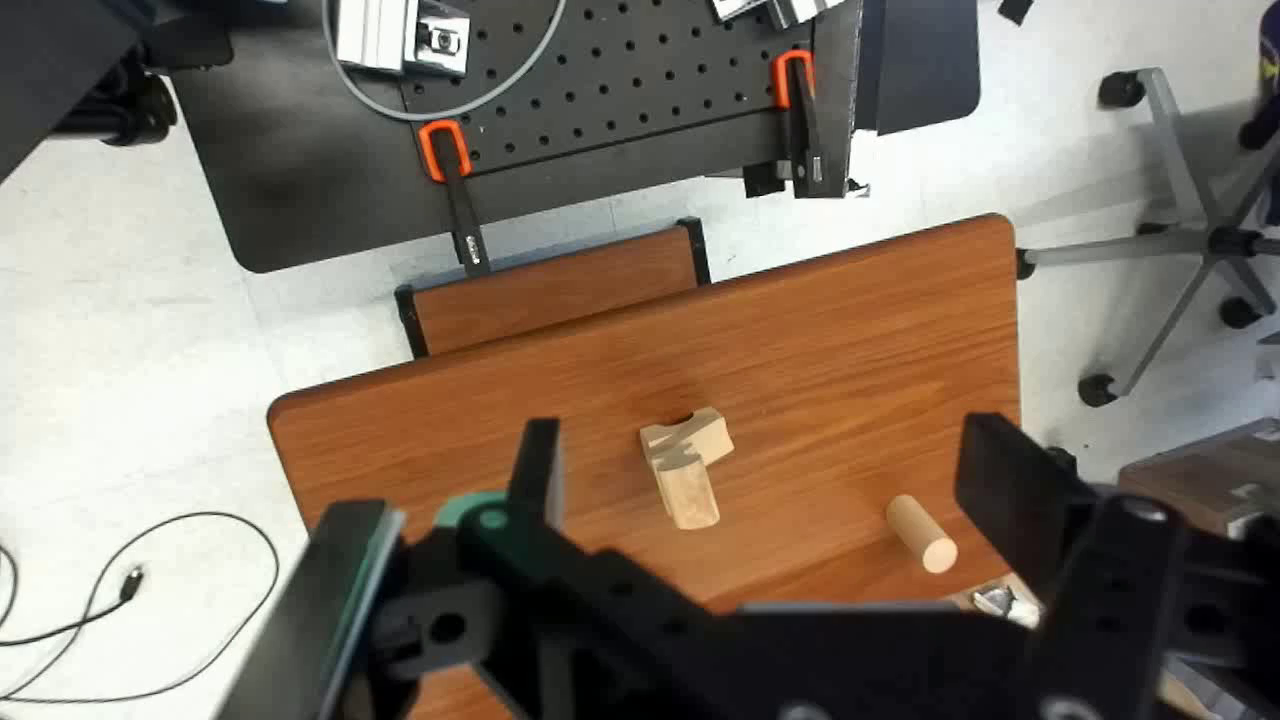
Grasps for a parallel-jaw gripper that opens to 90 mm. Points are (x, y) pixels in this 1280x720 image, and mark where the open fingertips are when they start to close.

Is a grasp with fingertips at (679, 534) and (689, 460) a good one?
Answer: No

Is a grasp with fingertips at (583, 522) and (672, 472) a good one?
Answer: No

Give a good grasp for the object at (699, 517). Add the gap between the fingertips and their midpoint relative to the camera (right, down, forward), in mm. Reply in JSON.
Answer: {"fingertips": [[649, 509], [742, 433]], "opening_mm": 90, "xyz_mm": [42, 82, 551]}

